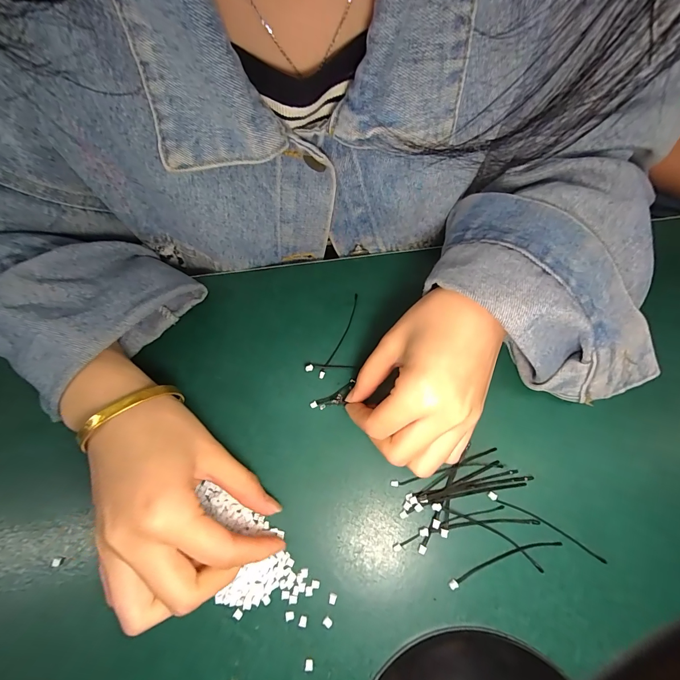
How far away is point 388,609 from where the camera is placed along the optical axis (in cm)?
20.0

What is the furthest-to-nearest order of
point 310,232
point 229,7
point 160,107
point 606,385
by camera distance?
point 310,232, point 606,385, point 160,107, point 229,7

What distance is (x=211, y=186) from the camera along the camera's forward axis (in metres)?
0.23

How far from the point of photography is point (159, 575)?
16.2 centimetres

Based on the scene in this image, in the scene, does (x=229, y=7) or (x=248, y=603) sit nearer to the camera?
(x=229, y=7)

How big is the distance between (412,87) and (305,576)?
28.6 cm

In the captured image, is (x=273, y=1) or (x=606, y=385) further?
(x=606, y=385)

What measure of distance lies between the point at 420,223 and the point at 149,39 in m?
0.20

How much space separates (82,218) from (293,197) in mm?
155

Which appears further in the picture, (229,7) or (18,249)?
(18,249)

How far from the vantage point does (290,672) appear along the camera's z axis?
19.1cm

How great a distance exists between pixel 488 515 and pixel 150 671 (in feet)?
0.69

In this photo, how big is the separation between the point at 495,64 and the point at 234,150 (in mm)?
157

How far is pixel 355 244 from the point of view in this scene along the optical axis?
29.1 cm

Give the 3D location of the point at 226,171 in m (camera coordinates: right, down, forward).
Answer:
(-0.074, -0.110, 0.227)

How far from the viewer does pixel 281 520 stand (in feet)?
0.71

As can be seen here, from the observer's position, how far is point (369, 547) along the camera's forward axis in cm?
21.3

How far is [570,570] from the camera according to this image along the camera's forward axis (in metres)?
0.21

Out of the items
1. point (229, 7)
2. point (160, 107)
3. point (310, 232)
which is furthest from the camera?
point (310, 232)

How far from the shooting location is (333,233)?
284 mm

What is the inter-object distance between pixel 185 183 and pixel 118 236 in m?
0.10

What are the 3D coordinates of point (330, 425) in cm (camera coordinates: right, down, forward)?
(-0.7, 5.8, 23.9)

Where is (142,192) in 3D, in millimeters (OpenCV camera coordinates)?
(-143, -107, 253)
